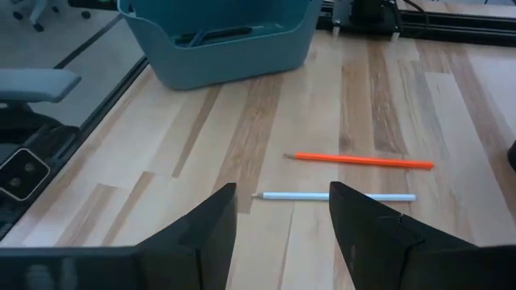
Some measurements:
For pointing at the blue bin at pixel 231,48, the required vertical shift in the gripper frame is up.
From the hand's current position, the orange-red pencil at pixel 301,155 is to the right.
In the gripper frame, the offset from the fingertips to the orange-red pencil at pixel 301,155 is 4.1 cm to the right, 6.5 cm down and 19.4 cm forward.
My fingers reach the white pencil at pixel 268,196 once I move 0.1 cm to the left, 9.3 cm down and 14.9 cm forward.
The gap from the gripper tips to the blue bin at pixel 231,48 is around 28.8 cm.
